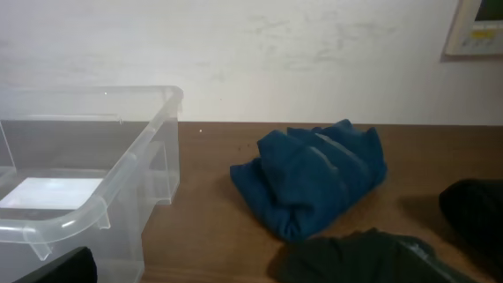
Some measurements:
**Question:** right shift needed to reach the black garment at pixel (477, 202)? Yes or no?
**Answer:** yes

**Question:** Which direction, left or right, aligns the end effector with the blue garment at pixel (318, 167)?
**Answer:** right

**Question:** Teleop check — nudging the hand 9 centimeters forward, would it still be short of the black garment at pixel (477, 202)? Yes or no?
**Answer:** yes

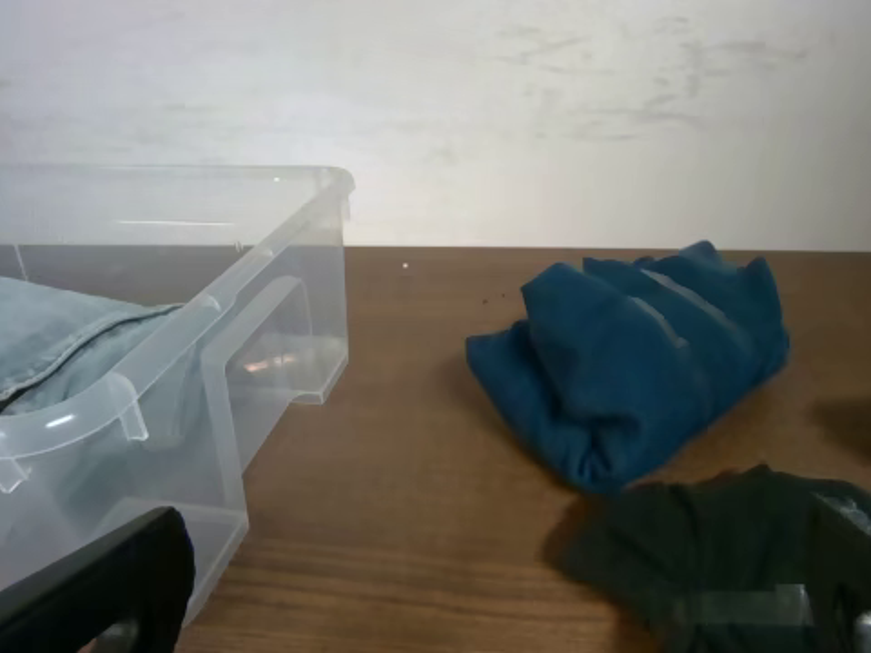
**Question:** right shift needed to reach the black garment at pixel (683, 541)? Yes or no?
**Answer:** yes

**Question:** Which direction, left or right, aligns the end effector with the blue garment at pixel (650, 336)?
**Answer:** right

**Question:** Teleop check — nudging the hand 20 centimeters forward, would it still be short of the black garment at pixel (683, 541)? Yes or no?
**Answer:** no

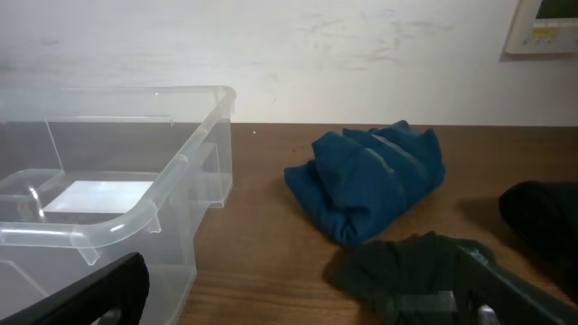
**Question:** right shift needed to reach the blue garment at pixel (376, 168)? Yes or no?
**Answer:** yes

**Question:** Teleop check — nudging the hand 10 centimeters forward, would it still be short of the blue garment? Yes or no?
**Answer:** yes

